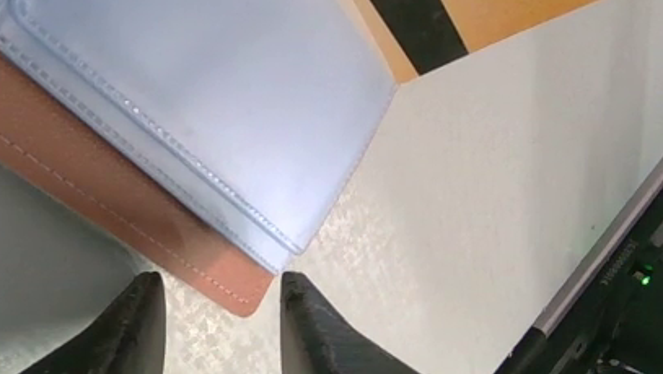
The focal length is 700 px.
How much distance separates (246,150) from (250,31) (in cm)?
2.4

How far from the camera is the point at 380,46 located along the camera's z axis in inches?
6.35

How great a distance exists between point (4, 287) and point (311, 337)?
0.058 metres

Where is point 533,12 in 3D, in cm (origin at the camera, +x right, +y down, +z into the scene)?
(4.5, -4.0, 16.7)

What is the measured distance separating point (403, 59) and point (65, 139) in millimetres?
85

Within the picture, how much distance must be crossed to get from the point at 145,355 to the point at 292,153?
2.30 inches

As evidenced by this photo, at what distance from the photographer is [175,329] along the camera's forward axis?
159 mm

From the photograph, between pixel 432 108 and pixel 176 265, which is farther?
pixel 432 108

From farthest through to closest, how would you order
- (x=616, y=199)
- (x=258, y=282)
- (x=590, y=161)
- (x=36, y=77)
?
(x=616, y=199), (x=590, y=161), (x=258, y=282), (x=36, y=77)

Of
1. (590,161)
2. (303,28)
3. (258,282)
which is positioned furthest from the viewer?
(590,161)

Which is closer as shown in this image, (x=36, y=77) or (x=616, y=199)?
(x=36, y=77)

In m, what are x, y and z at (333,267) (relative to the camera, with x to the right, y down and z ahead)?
(0.000, 0.023, 0.200)

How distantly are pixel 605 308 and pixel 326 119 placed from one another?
282 mm

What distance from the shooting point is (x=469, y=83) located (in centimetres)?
22.0

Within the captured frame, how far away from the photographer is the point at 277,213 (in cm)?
15.4

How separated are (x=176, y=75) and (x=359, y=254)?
102 millimetres

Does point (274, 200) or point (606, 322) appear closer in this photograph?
point (274, 200)

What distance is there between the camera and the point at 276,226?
0.508 ft

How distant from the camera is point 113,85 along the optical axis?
0.368 feet

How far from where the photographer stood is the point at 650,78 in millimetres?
342

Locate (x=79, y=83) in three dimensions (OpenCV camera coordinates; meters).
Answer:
(-0.040, -0.017, 0.107)

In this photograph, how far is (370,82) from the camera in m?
0.163

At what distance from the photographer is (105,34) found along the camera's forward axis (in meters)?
0.108
